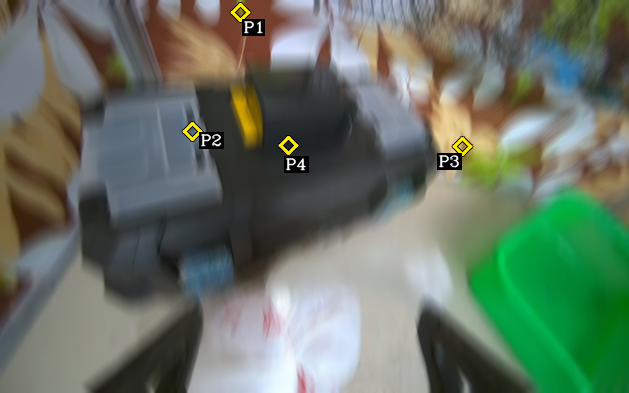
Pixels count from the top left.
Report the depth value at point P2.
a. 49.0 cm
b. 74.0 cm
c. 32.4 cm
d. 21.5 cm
d. 21.5 cm
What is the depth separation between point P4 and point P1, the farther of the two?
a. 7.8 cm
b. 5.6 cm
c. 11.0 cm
c. 11.0 cm
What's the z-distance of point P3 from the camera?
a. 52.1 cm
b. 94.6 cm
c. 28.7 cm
a. 52.1 cm
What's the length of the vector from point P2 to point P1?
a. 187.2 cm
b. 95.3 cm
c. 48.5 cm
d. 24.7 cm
d. 24.7 cm
